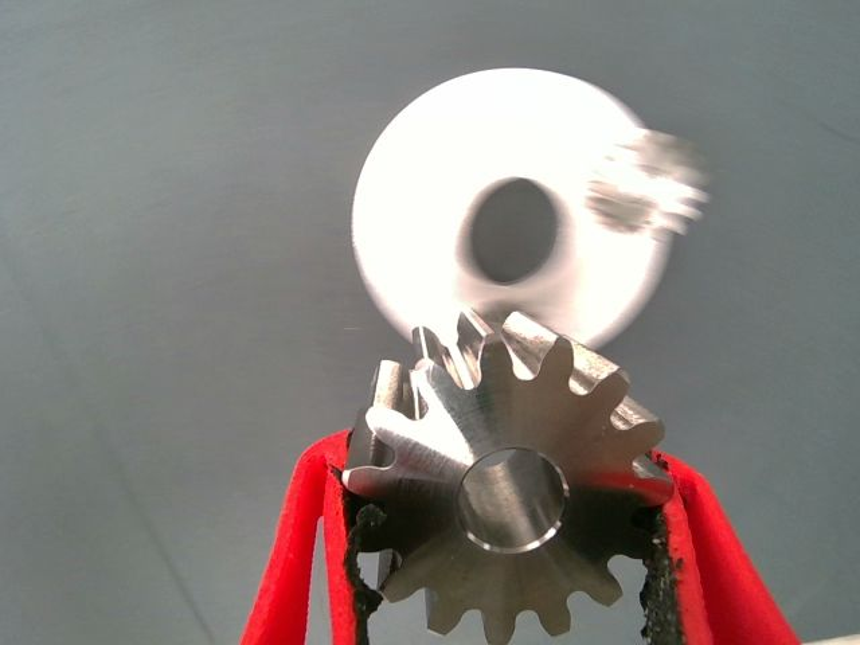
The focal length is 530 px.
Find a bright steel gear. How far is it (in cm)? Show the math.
Position in the image: (542, 456)
Edges: (363, 412), (639, 557)
Apparent size = sqrt((639 - 363)^2 + (557 - 412)^2) = 312 px
Actual size ≈ 4.6 cm
Depth = focal length * actual size / apparent size = 530 * 4.6 / 312 = 7.8 cm
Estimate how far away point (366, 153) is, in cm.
23.3
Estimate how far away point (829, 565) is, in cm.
32.9
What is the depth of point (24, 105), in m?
0.220
